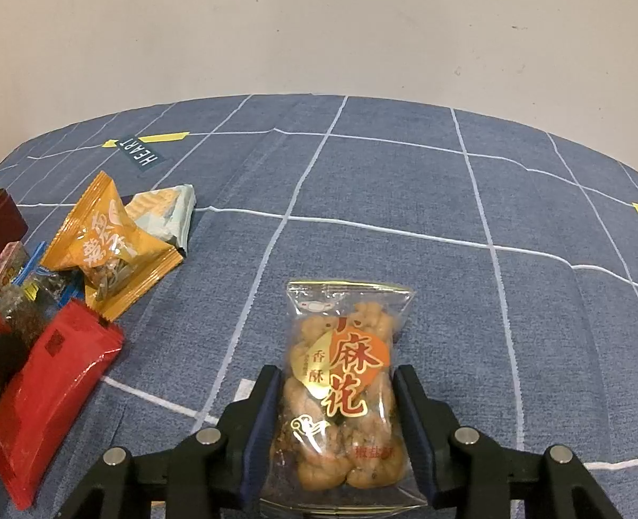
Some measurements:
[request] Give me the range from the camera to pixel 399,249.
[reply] 17.5 cm
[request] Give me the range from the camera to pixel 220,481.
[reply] 6.0 cm
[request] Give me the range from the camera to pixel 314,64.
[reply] 34.9 cm
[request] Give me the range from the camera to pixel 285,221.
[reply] 19.7 cm
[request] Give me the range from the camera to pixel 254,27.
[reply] 32.6 cm
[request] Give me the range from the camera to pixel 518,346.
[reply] 12.8 cm
